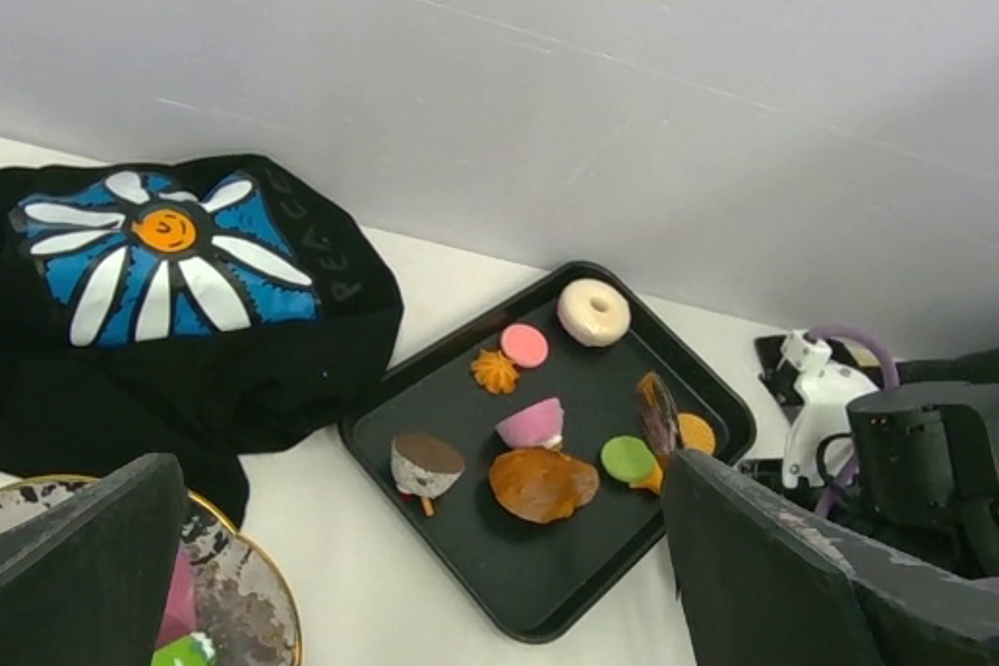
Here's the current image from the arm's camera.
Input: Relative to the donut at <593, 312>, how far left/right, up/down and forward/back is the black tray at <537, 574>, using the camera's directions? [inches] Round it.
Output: left by 3 in / down by 8 in / back by 5 in
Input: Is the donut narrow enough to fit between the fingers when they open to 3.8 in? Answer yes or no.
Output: yes
